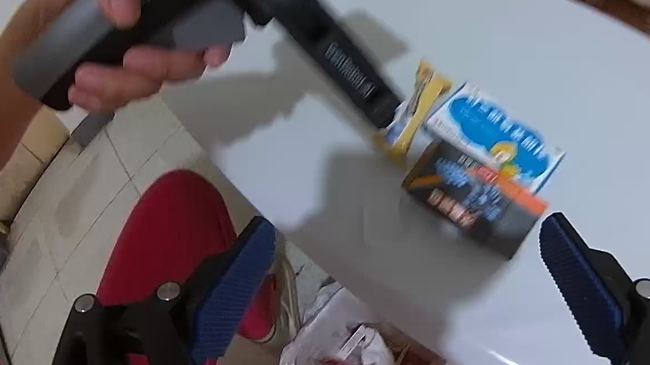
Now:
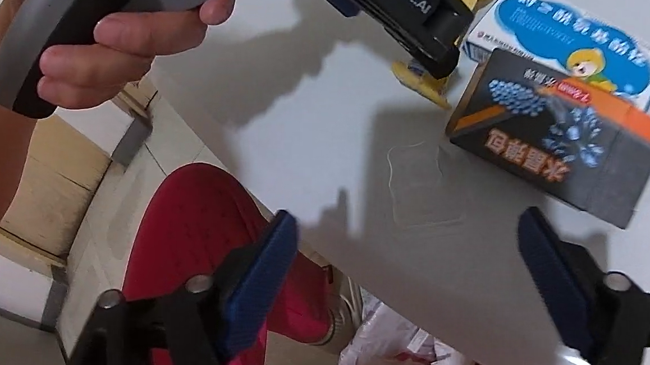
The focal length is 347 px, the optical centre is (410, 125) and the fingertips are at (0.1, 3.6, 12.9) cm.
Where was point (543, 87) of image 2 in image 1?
[469, 168]
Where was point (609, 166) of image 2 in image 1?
[502, 222]
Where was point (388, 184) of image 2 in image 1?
[338, 212]
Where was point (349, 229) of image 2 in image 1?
[306, 244]
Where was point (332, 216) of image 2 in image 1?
[292, 232]
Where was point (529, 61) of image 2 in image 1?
[464, 148]
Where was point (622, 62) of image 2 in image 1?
[528, 155]
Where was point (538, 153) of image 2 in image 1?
[460, 207]
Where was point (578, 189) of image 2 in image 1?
[481, 233]
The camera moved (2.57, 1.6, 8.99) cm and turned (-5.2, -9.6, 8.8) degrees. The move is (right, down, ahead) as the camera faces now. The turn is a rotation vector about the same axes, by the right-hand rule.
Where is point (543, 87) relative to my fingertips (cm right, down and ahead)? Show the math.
Same point in image 1: (469, 168)
Lens distortion: too large to triangulate
Depth ~ 14.4 cm
Right of the camera ~ 5.9 cm
Down from the camera ~ -1.7 cm
From the fingertips = (right, down, depth) - fingertips = (5.9, -1.7, 14.4) - (0.1, 3.6, 12.9) = (5.8, -5.3, 1.5) cm
Between the fingers? no
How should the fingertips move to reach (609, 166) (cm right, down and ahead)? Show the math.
Same point in image 1: (502, 222)
Lens distortion: too large to triangulate
Depth ~ 12.6 cm
Right of the camera ~ 8.3 cm
Down from the camera ~ 1.7 cm
From the fingertips = (right, down, depth) - fingertips = (8.3, 1.7, 12.6) - (0.1, 3.6, 12.9) = (8.2, -1.9, -0.3) cm
Between the fingers? no
